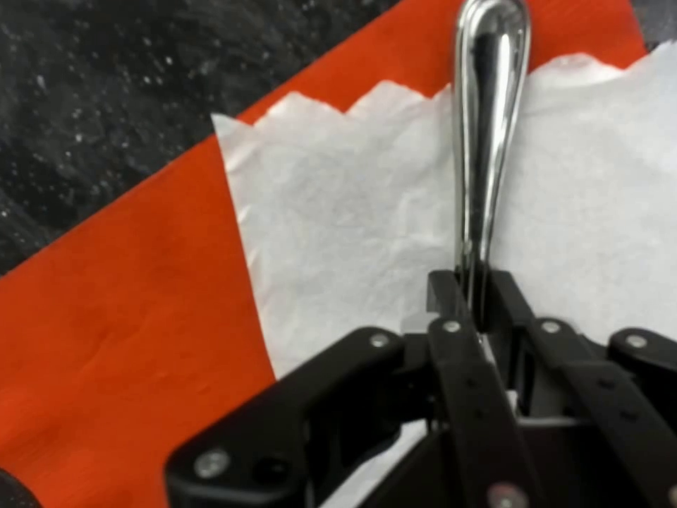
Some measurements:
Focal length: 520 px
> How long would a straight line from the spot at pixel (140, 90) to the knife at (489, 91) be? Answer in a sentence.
The real-world distance between the spot at pixel (140, 90) and the knife at (489, 91) is approximately 98 mm.
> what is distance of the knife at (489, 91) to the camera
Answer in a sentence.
The camera is separated from the knife at (489, 91) by 143 mm.
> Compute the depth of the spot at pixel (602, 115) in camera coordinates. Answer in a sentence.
From the lens, the spot at pixel (602, 115) is about 149 mm away.
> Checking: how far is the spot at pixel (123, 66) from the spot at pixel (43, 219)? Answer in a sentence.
A string stretched from the spot at pixel (123, 66) to the spot at pixel (43, 219) would measure 53 mm.
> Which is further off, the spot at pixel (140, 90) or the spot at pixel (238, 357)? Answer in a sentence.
Of the pair the spot at pixel (140, 90) and the spot at pixel (238, 357), the one farther out is the spot at pixel (238, 357).
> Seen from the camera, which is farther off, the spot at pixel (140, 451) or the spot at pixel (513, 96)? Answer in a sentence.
Of the spot at pixel (140, 451) and the spot at pixel (513, 96), the one sitting further away is the spot at pixel (140, 451).
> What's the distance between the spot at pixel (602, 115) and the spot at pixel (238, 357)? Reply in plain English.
Straight-line distance, the spot at pixel (602, 115) to the spot at pixel (238, 357): 140 mm.
